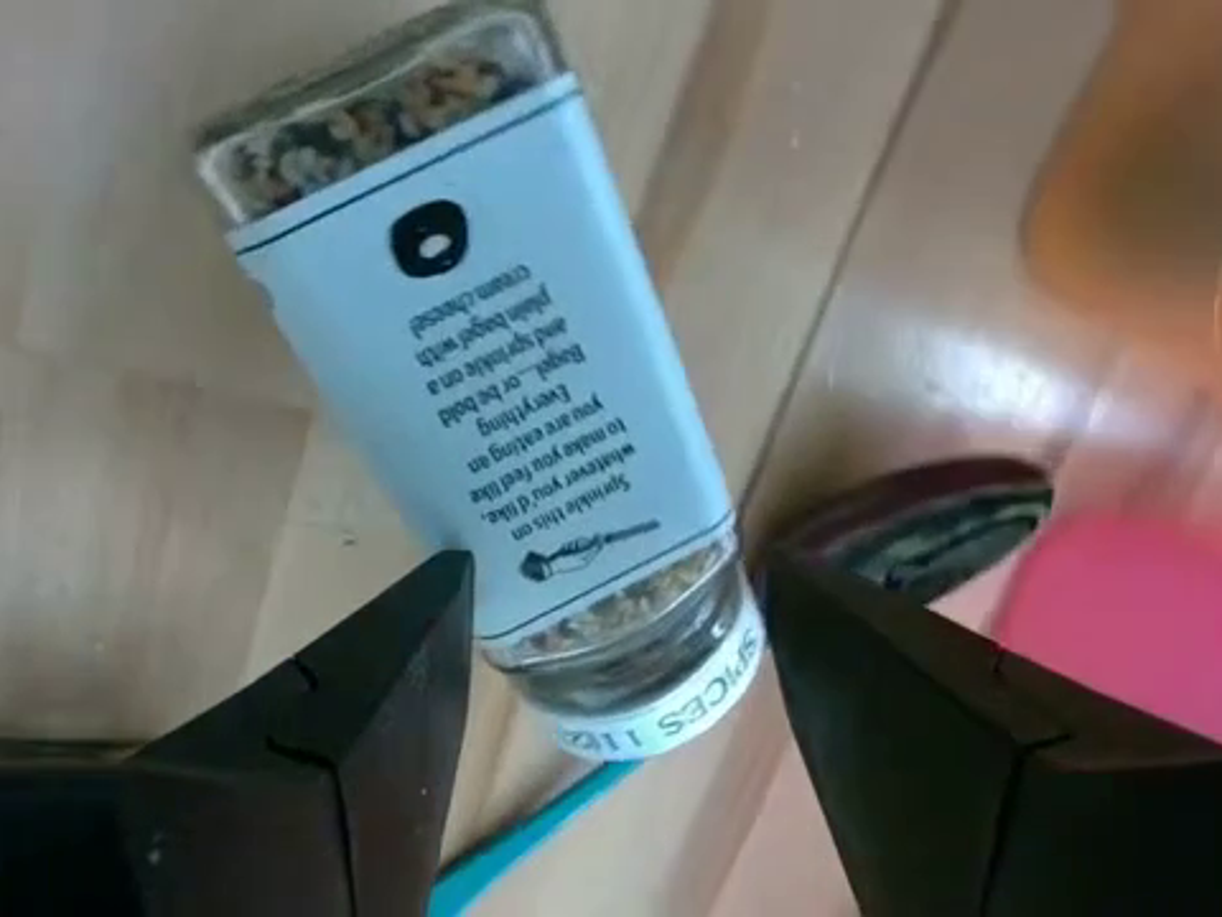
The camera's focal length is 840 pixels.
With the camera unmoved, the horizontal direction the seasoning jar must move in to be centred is right.
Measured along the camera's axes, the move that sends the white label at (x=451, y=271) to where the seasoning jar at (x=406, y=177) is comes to 0 centimetres to the left, 1 centimetre up and 0 centimetres back.
